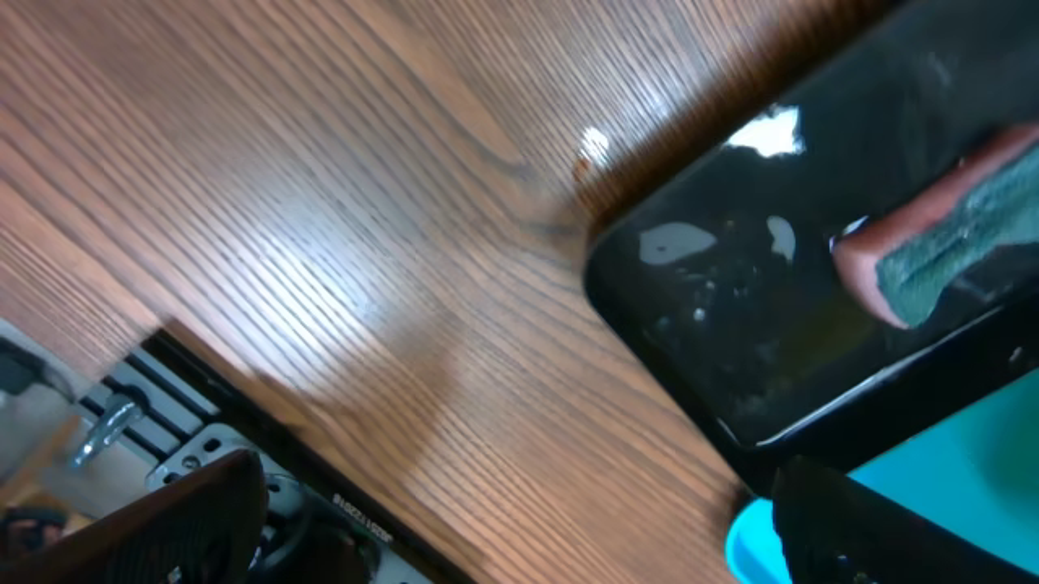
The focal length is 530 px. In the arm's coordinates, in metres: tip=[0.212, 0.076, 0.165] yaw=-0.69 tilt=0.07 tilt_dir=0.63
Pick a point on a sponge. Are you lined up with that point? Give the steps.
Sponge: at (900, 258)
Spot straight below the gripper: (515, 225)
Offset right in the image: about 0.176 m
Offset up in the image: about -0.006 m
Image right, in the arm's axes = (cos(yaw), sin(yaw)) = (cos(-0.69), sin(-0.69)) = (0.771, -0.637)
Image up, in the arm's axes = (-sin(yaw), cos(yaw)) = (0.637, 0.771)
Move = offset right * image right + offset up * image up = 0.176 * (0.771, -0.637) + (-0.006) * (0.637, 0.771) = (0.132, -0.117) m
Goal = tip + move = (0.212, 0.076) + (0.132, -0.117) = (0.344, -0.041) m
Length of the move = sqrt(0.132^2 + (-0.117)^2) = 0.176 m
Lined up (within 0.02 m)? 0.176 >= 0.02, so no
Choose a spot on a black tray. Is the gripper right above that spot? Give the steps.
Black tray: at (796, 378)
Spot straight below the gripper: (515, 225)
Offset right in the image: about 0.157 m
Offset up in the image: about -0.085 m
Image right, in the arm's axes = (cos(yaw), sin(yaw)) = (cos(-0.69), sin(-0.69)) = (0.771, -0.637)
Image up, in the arm's axes = (-sin(yaw), cos(yaw)) = (0.637, 0.771)
Move = offset right * image right + offset up * image up = 0.157 * (0.771, -0.637) + (-0.085) * (0.637, 0.771) = (0.067, -0.166) m
Goal = tip + move = (0.212, 0.076) + (0.067, -0.166) = (0.279, -0.090) m
Length of the move = sqrt(0.067^2 + (-0.166)^2) = 0.179 m
Lined up (within 0.02 m)? 0.179 >= 0.02, so no
